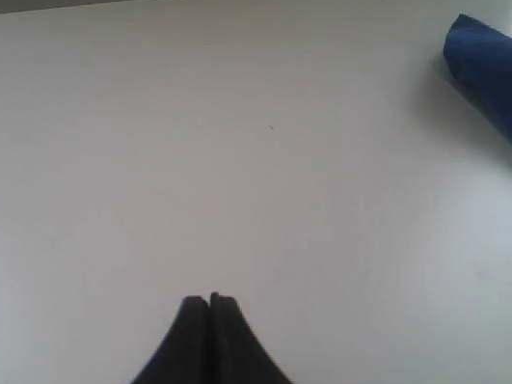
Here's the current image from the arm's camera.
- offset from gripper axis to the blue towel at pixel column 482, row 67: Right: 239 millimeters, up: 38 millimeters.
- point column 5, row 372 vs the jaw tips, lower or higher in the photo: Lower.
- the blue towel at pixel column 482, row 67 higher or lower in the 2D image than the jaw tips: Higher.
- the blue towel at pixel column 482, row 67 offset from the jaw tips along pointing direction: 325 millimeters.
